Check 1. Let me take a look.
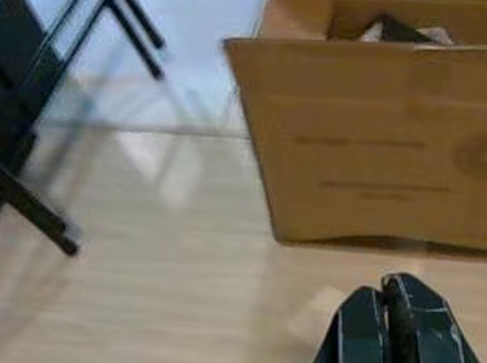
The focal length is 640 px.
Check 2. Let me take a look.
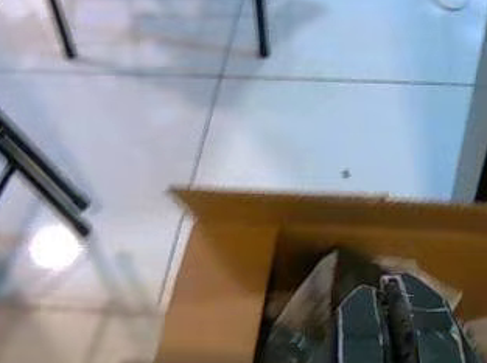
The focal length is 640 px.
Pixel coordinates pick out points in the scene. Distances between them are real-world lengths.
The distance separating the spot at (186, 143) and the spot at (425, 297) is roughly 1050 mm.
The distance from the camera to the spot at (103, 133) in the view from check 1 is 1157 mm.
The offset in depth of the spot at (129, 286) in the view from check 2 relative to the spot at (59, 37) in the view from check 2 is -329 mm.
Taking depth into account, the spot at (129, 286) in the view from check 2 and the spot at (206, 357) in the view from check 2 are 443 mm apart.
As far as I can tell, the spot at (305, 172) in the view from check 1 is 790 mm from the camera.
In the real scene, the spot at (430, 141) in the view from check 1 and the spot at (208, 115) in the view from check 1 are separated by 529 mm, point to point.
